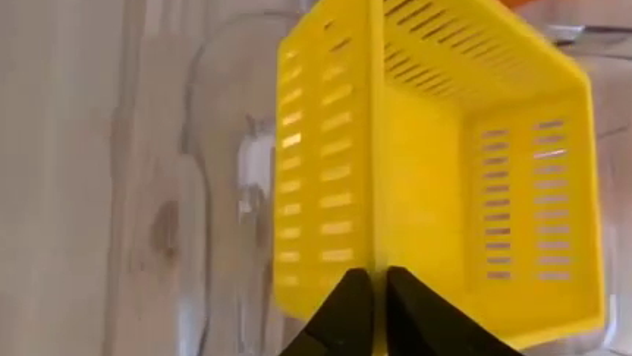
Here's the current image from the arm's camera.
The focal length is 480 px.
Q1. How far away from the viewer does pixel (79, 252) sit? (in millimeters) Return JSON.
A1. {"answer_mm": 249}

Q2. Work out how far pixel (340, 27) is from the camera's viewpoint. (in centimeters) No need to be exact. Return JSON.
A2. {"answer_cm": 13}

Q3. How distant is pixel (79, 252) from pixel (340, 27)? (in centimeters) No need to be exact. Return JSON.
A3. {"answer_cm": 19}

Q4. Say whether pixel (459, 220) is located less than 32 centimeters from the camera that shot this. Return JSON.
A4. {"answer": true}

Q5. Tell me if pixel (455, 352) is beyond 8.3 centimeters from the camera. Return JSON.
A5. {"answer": false}

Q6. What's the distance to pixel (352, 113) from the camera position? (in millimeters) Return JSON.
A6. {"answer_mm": 124}

